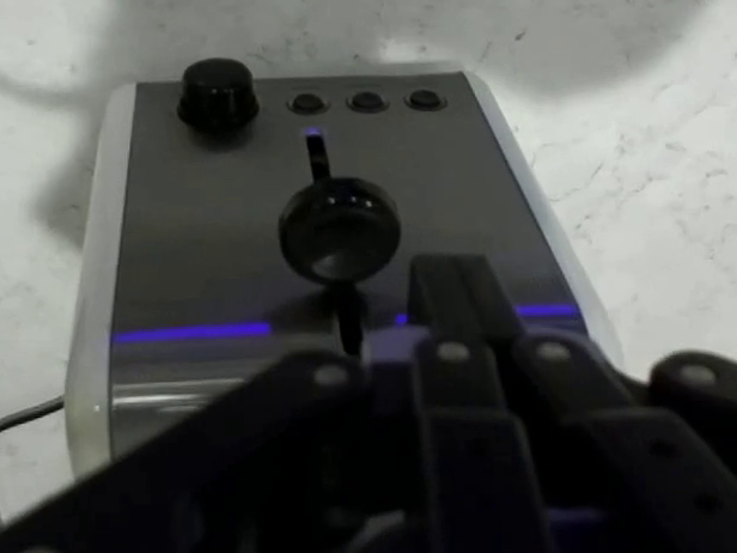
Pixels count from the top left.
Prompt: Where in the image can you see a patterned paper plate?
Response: This photo doesn't show any patterned paper plate.

